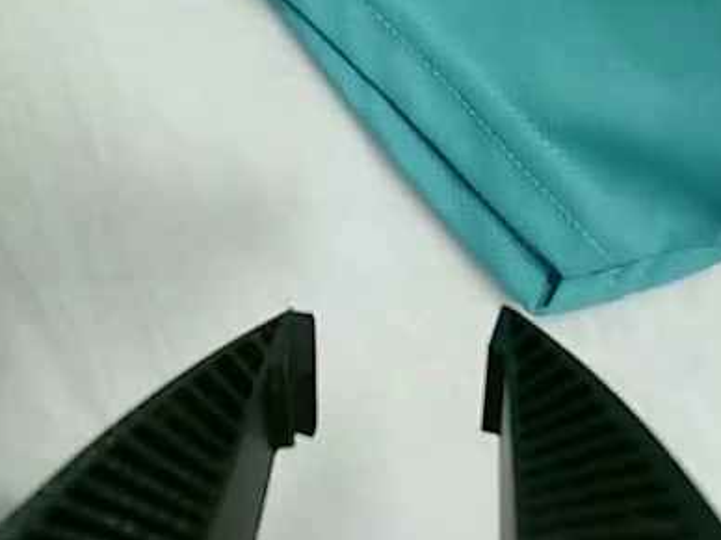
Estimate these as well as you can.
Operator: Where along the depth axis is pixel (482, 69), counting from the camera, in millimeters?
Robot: 174 mm
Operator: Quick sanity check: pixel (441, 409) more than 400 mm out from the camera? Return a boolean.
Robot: false
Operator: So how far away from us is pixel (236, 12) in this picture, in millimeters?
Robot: 179 mm
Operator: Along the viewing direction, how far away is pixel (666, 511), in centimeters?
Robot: 9.0 cm
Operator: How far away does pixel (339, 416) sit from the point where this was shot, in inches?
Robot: 7.6 in
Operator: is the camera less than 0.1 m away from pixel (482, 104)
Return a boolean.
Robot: false
